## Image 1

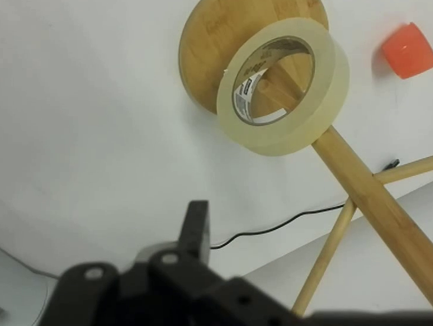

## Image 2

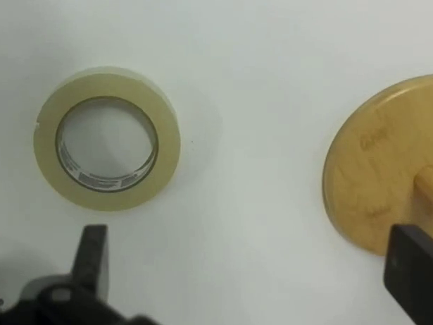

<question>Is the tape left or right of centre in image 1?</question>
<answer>right</answer>
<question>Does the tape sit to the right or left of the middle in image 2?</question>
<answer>left</answer>
